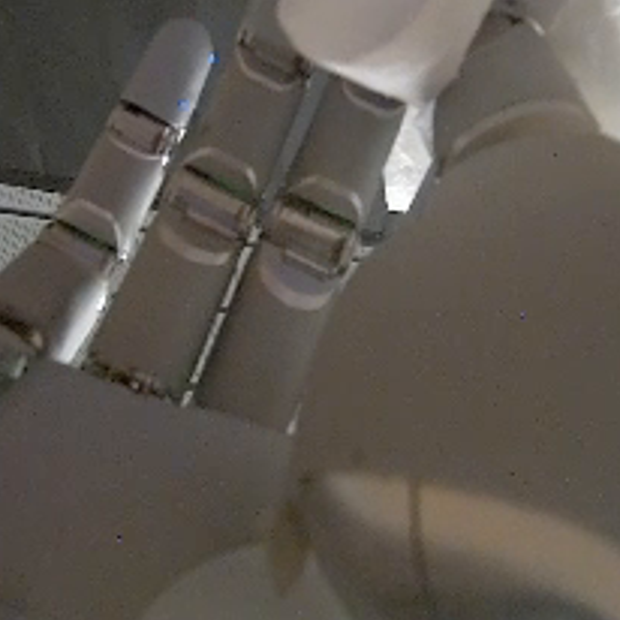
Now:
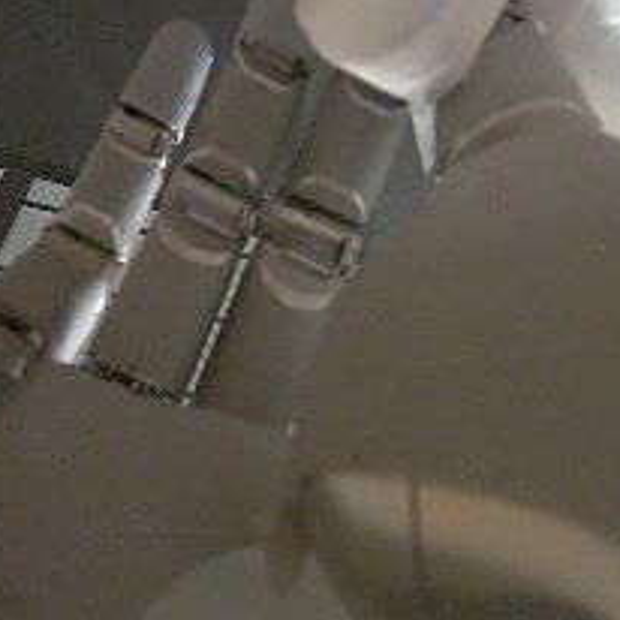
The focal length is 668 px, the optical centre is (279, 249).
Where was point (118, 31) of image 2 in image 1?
out of view
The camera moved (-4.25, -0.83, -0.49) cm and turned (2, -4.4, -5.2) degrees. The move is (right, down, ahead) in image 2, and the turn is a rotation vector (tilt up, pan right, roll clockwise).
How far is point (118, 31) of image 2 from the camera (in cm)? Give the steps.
In image 1: out of view, so can't triangulate
Depth ≈ 70.5 cm
